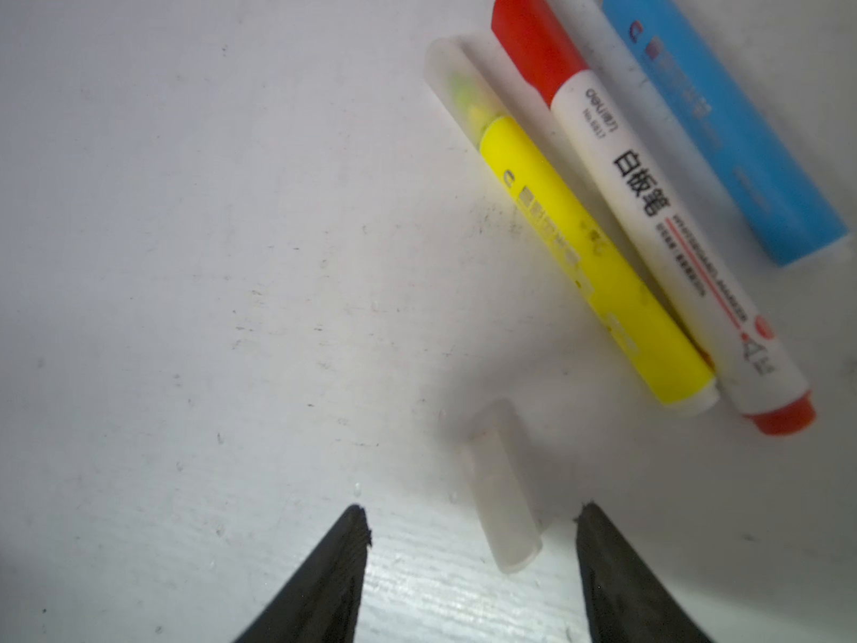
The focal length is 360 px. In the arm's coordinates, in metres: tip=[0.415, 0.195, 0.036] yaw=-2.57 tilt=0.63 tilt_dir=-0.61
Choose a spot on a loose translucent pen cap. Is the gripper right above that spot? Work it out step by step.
Loose translucent pen cap: pixel (498, 490)
Where the gripper would land: (490, 487)
Offset right in the picture ≈ 0.003 m
Offset up in the picture ≈ -0.001 m
Picture right, in the arm's axes = (cos(yaw), sin(yaw)) = (cos(-2.57), sin(-2.57)) = (-0.841, -0.541)
Picture up, in the arm's axes = (-sin(yaw), cos(yaw)) = (0.541, -0.841)
Move = offset right · picture right + offset up · picture up = 0.003 · (-0.841, -0.541) + (-0.001) · (0.541, -0.841) = (-0.003, -0.001) m
Goal = tip + move = (0.415, 0.195) + (-0.003, -0.001) = (0.412, 0.194) m
Length of the move = √((-0.003)² + (-0.001)²) = 0.003 m
Lined up (within 0.02 m)? 0.003 < 0.02, so yes
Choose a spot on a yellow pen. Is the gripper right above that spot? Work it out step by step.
Yellow pen: pixel (589, 262)
Where the gripper would land: (490, 487)
Offset right in the picture ≈ 0.034 m
Offset up in the picture ≈ 0.065 m
Picture right, in the arm's axes = (cos(yaw), sin(yaw)) = (cos(-2.57), sin(-2.57)) = (-0.841, -0.541)
Picture up, in the arm's axes = (-sin(yaw), cos(yaw)) = (0.541, -0.841)
Move = offset right · picture right + offset up · picture up = 0.034 · (-0.841, -0.541) + 0.065 · (0.541, -0.841) = (0.007, -0.073) m
Goal = tip + move = (0.415, 0.195) + (0.007, -0.073) = (0.422, 0.122) m
Length of the move = √(0.007² + (-0.073)²) = 0.073 m
Lined up (within 0.02 m)? 0.073 ≥ 0.02, so no
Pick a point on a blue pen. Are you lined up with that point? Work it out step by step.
Blue pen: pixel (729, 140)
Where the gripper would land: (490, 487)
Offset right in the picture ≈ 0.070 m
Offset up in the picture ≈ 0.094 m
Picture right, in the arm's axes = (cos(yaw), sin(yaw)) = (cos(-2.57), sin(-2.57)) = (-0.841, -0.541)
Picture up, in the arm's axes = (-sin(yaw), cos(yaw)) = (0.541, -0.841)
Move = offset right · picture right + offset up · picture up = 0.070 · (-0.841, -0.541) + 0.094 · (0.541, -0.841) = (-0.008, -0.117) m
Goal = tip + move = (0.415, 0.195) + (-0.008, -0.117) = (0.407, 0.078) m
Length of the move = √((-0.008)² + (-0.117)²) = 0.117 m
Lined up (within 0.02 m)? 0.117 ≥ 0.02, so no
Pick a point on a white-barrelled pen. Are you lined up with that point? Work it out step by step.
White-barrelled pen: pixel (662, 222)
Where the gripper would land: (490, 487)
Offset right in the picture ≈ 0.052 m
Offset up in the picture ≈ 0.074 m
Picture right, in the arm's axes = (cos(yaw), sin(yaw)) = (cos(-2.57), sin(-2.57)) = (-0.841, -0.541)
Picture up, in the arm's axes = (-sin(yaw), cos(yaw)) = (0.541, -0.841)
Move = offset right · picture right + offset up · picture up = 0.052 · (-0.841, -0.541) + 0.074 · (0.541, -0.841) = (-0.004, -0.090) m
Goal = tip + move = (0.415, 0.195) + (-0.004, -0.090) = (0.411, 0.105) m
Length of the move = √((-0.004)² + (-0.090)²) = 0.090 m
Lined up (within 0.02 m)? 0.090 ≥ 0.02, so no
